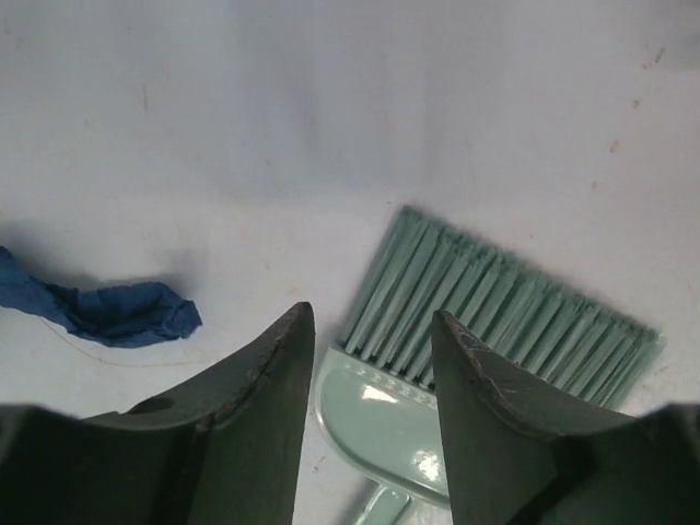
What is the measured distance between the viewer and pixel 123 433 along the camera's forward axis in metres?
0.04

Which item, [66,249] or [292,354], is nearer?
[292,354]

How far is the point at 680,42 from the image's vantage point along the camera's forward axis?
0.15m

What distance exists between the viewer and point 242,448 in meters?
0.07

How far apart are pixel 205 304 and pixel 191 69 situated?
0.300ft

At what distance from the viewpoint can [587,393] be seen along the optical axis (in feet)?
0.63

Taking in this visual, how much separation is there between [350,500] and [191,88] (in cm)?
19.4

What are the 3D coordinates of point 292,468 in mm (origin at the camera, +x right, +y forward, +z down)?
(-14, 114, 50)

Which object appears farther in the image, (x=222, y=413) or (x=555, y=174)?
(x=555, y=174)

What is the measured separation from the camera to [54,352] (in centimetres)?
21.6

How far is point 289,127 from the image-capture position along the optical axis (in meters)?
0.17

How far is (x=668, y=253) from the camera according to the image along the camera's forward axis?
6.73 inches

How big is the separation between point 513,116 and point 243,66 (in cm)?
9.7

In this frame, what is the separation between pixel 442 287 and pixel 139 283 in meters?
0.12

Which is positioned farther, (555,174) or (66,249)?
(66,249)

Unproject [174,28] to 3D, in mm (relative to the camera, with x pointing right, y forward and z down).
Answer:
(-61, 166, -81)

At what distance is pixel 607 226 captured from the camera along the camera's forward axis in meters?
0.17
